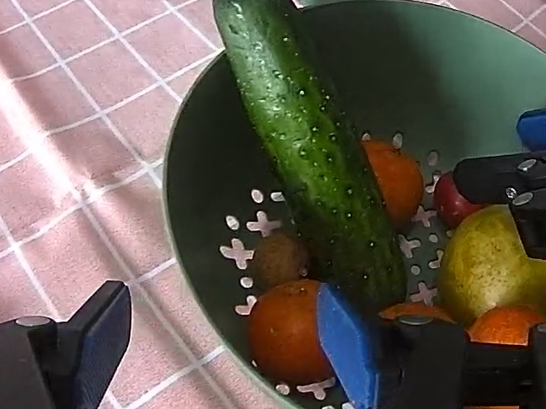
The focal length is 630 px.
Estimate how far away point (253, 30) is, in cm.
22.3
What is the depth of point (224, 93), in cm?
24.8
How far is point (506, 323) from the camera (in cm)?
19.3
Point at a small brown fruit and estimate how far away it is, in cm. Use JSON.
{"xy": [280, 258], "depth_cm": 25.6}
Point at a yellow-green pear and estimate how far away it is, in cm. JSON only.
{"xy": [499, 269], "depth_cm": 21.9}
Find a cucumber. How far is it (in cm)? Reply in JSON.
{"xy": [305, 139], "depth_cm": 23.0}
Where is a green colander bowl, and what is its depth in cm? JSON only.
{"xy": [473, 55], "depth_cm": 27.7}
